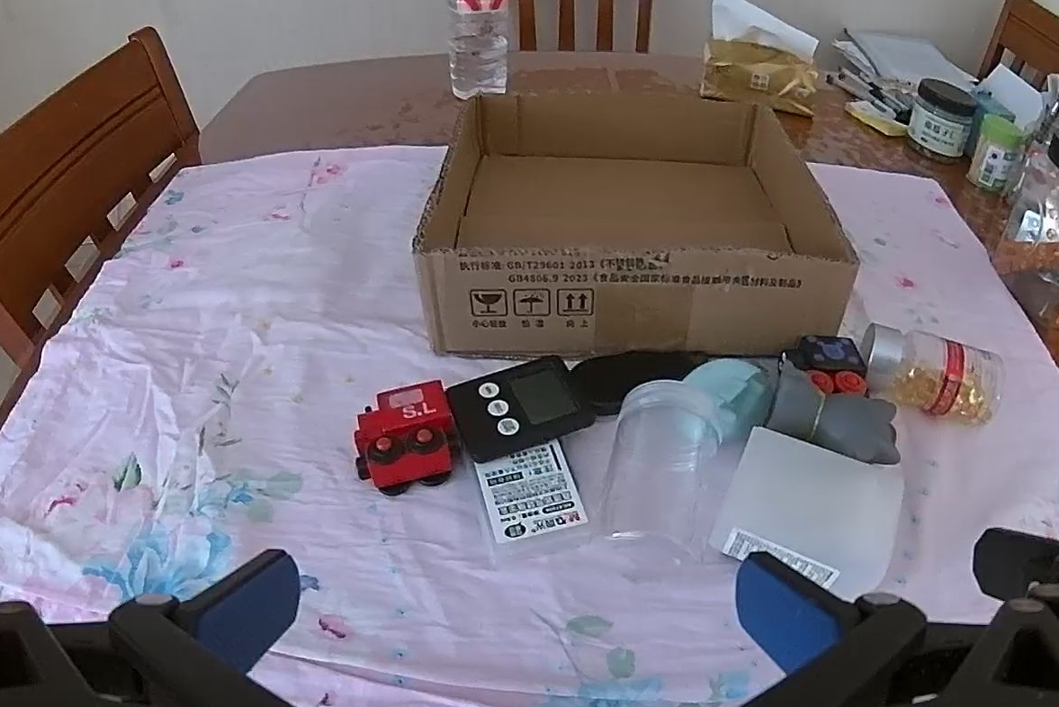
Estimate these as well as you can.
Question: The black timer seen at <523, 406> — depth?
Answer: 35.1 cm.

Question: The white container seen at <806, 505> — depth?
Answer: 28.3 cm.

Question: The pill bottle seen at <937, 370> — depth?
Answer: 33.7 cm.

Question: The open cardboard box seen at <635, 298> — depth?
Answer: 36.4 cm.

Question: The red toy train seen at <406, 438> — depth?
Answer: 33.0 cm.

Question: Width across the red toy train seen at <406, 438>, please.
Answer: 5.2 cm.

